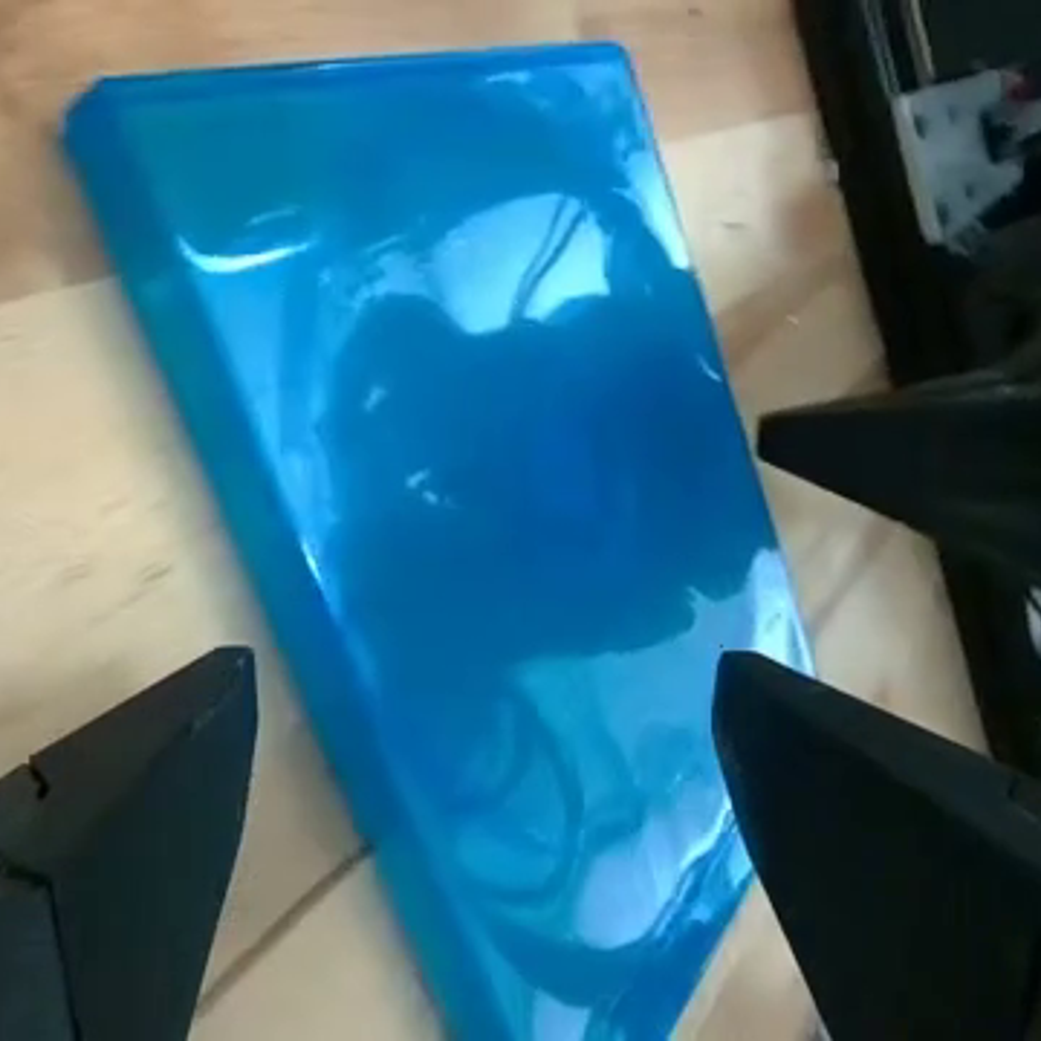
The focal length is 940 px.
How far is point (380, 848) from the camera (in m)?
0.14
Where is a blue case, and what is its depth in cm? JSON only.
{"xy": [388, 218], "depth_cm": 14.6}
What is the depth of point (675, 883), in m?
0.17
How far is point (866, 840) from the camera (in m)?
0.08
